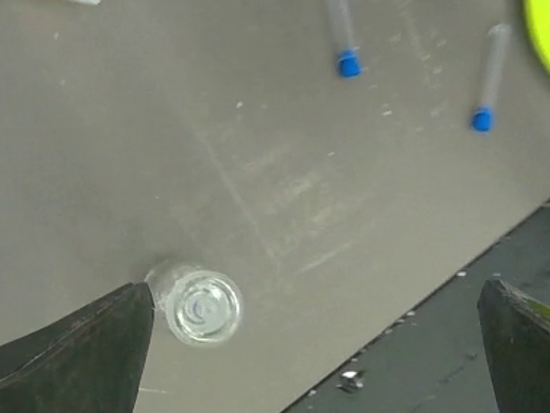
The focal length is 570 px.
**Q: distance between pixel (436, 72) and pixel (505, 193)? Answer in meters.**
The real-world distance between pixel (436, 72) and pixel (505, 193) is approximately 0.112 meters.

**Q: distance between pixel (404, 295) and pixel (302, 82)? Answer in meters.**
The real-world distance between pixel (404, 295) and pixel (302, 82) is approximately 0.172 meters.

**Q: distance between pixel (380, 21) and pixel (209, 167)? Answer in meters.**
The real-world distance between pixel (380, 21) and pixel (209, 167) is approximately 0.169 meters.

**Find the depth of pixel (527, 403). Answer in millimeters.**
The camera is separated from pixel (527, 403) by 111 millimeters.

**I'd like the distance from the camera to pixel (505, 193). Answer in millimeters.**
Pixel (505, 193) is at a depth of 450 millimeters.

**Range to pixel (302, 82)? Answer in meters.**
The camera sees pixel (302, 82) at a depth of 0.399 meters.

